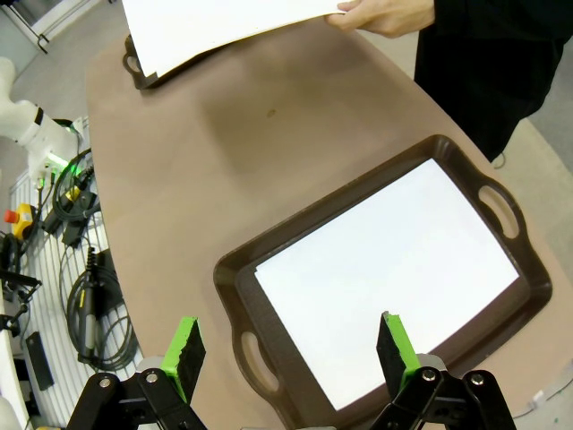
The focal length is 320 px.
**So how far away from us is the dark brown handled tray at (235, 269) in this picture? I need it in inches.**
about 17.0 inches

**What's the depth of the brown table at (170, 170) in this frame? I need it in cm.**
about 53.0 centimeters

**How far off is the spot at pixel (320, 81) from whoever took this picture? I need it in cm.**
about 52.9 centimeters

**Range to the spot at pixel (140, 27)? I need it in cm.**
about 31.5 centimeters

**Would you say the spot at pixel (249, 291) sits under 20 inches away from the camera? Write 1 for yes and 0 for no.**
1

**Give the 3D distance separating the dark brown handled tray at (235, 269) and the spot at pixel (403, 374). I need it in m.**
about 0.353 meters

